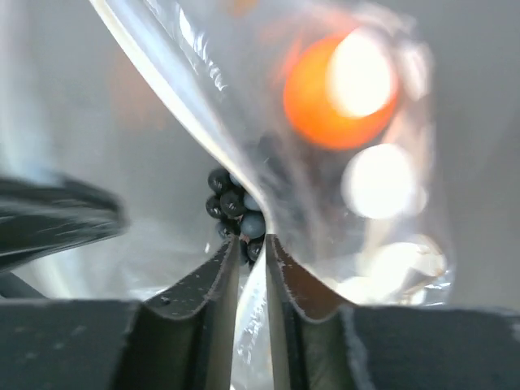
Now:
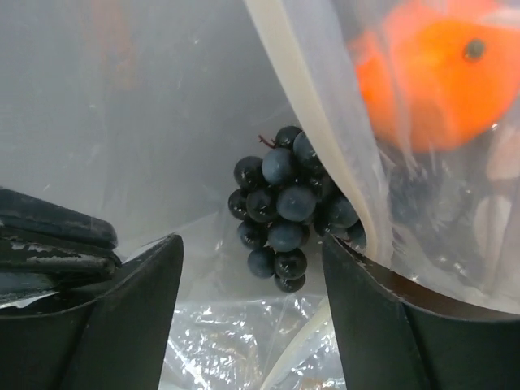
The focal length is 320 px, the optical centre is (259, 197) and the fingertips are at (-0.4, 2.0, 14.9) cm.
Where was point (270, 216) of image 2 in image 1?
[239, 209]
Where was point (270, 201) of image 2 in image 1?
[238, 198]
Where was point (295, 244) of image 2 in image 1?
[262, 230]
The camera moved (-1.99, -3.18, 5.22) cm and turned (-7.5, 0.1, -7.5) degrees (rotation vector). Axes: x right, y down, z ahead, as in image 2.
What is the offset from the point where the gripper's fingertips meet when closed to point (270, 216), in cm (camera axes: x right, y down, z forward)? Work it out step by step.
Same point in image 1: (239, 209)
Lens distortion: small
Corrected for the turn = (239, 209) rotated by (7.5, -0.1, 7.5) degrees = (240, 164)
Parallax in y = 164 - 216 = -52 px
Pixels from centre = 164 - 197 = -33 px
Depth = (focal length * move down - pixels from centre * move ahead) / parallax = (320 * (-3.18) - (-33) * 5.22) / (-52) = (-1017.6 - (-172.26)) / (-52) = -845.34 / (-52) = 16.3 cm
Right of the camera = (x - centre x) * depth / focal length = (270 - 259) * 16.3 / 320 = 0.6 cm
Down from the camera = (y - centre y) * depth / focal length = (216 - 197) * 16.3 / 320 = 1.0 cm
Offset = (right, down, depth) - fingertips = (0.6, 1.0, 16.3) - (-0.4, 2.0, 14.9) = (1.0, -1.0, 1.4) cm
Between the fingers? no
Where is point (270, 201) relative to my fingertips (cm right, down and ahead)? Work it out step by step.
Same point in image 1: (238, 198)
Lens distortion: small
Corrected for the turn = (238, 198) rotated by (7.5, -0.1, 7.5) degrees = (240, 153)
Parallax in y = 153 - 201 = -48 px
Pixels from centre = 153 - 197 = -44 px
Depth = (focal length * move down - pixels from centre * move ahead) / parallax = (320 * (-3.18) - (-44) * 5.22) / (-48) = (-1017.6 - (-229.68)) / (-48) = -787.92 / (-48) = 16.4 cm
Right of the camera = (x - centre x) * depth / focal length = (270 - 259) * 16.4 / 320 = 0.6 cm
Down from the camera = (y - centre y) * depth / focal length = (201 - 197) * 16.4 / 320 = 0.2 cm
Offset = (right, down, depth) - fingertips = (0.6, 0.2, 16.4) - (-0.4, 2.0, 14.9) = (1.0, -1.8, 1.5) cm
Between the fingers? no
